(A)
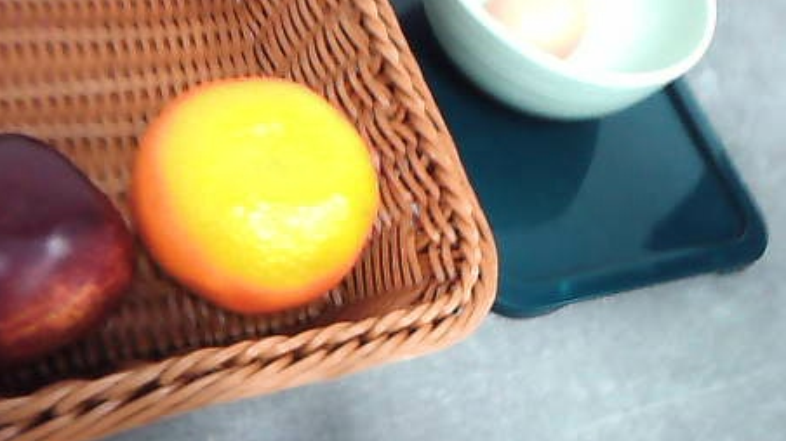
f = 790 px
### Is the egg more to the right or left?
right

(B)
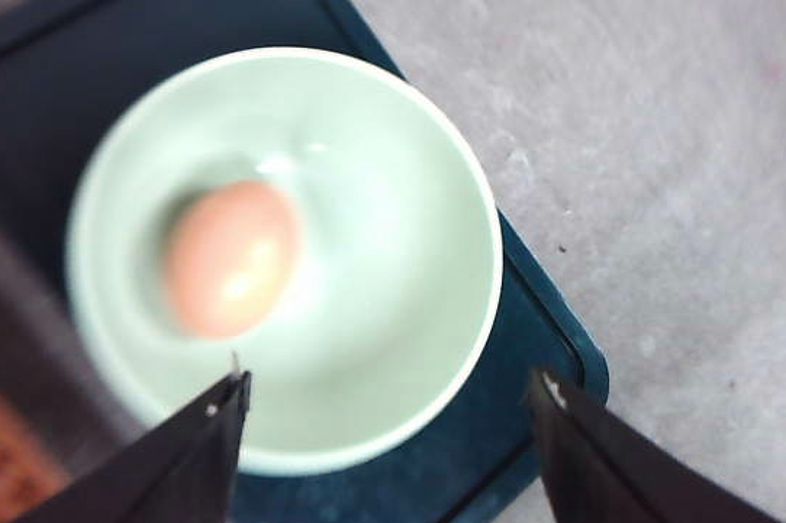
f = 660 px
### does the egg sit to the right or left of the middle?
left

